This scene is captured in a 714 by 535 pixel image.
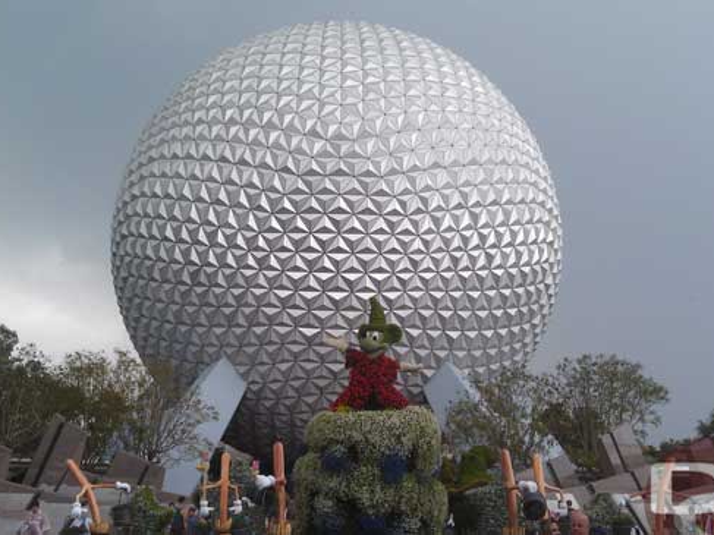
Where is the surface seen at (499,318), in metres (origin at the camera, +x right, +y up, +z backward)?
(4.11, -1.48, -23.94)

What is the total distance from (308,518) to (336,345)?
2221mm

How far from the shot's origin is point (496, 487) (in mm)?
11178

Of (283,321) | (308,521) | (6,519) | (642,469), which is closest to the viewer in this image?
(308,521)

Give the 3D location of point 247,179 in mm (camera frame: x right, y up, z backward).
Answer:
(-2996, 2397, -22392)

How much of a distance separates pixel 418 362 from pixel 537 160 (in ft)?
26.2

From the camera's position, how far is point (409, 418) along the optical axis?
31.4 ft

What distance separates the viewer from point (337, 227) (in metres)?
22.0

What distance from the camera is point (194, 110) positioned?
79.8ft

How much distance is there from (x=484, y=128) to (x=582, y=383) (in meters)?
7.91

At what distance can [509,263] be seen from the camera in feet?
77.8

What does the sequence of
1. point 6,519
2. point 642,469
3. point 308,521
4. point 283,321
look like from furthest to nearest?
1. point 283,321
2. point 642,469
3. point 6,519
4. point 308,521

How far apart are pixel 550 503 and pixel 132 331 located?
16.1 meters

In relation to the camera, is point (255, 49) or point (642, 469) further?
point (255, 49)

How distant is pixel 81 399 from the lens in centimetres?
2507

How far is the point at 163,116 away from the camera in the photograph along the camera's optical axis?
25684 millimetres

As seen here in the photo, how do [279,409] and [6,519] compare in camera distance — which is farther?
[279,409]

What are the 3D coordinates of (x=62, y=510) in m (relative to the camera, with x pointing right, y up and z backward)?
(-5.06, -4.18, -14.05)

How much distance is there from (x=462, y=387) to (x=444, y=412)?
0.82 metres

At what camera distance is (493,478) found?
37.5 feet

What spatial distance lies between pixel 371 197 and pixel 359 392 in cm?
1255

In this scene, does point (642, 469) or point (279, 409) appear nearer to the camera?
point (642, 469)

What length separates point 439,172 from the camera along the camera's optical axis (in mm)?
22837
